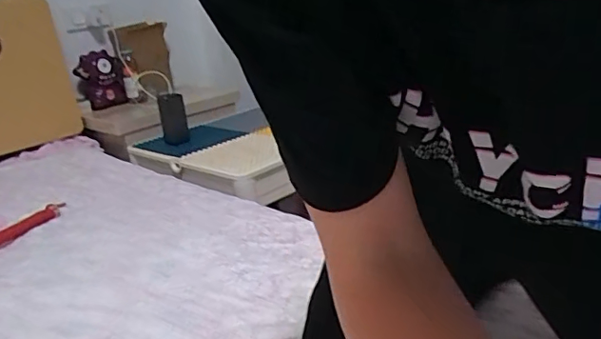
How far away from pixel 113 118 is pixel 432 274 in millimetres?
1545

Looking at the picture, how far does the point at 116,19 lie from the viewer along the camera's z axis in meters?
1.810

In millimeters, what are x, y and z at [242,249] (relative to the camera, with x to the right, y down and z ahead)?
(-93, 128, 871)

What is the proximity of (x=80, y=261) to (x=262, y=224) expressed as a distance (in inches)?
12.00

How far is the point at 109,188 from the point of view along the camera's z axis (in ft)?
4.055

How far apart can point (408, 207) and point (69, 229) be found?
88.7 centimetres

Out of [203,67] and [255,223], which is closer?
[255,223]

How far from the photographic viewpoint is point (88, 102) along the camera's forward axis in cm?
172.7

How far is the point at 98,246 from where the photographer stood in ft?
3.035

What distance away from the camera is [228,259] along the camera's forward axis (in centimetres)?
84.1

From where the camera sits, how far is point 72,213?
111.5 cm

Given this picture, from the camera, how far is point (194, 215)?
100.9 cm

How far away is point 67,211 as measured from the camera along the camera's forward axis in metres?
1.127

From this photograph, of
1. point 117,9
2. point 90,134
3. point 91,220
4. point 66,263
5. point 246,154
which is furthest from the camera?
point 117,9

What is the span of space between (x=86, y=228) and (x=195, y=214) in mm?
209

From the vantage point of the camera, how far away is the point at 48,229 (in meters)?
1.025

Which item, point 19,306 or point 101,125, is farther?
point 101,125

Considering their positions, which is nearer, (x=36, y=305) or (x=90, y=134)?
(x=36, y=305)

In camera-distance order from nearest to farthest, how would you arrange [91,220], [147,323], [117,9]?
[147,323] < [91,220] < [117,9]

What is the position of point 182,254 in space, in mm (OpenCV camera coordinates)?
(-188, 135, 861)

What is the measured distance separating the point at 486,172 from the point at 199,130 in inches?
52.59

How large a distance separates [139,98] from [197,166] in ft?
1.636

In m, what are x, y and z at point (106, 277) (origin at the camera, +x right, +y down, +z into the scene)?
(-0.296, 0.165, 0.827)
